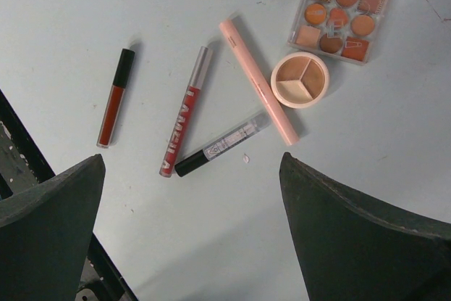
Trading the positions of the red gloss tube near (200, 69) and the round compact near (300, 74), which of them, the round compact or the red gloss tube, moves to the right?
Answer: the red gloss tube
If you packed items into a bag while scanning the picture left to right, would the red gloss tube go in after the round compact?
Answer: no
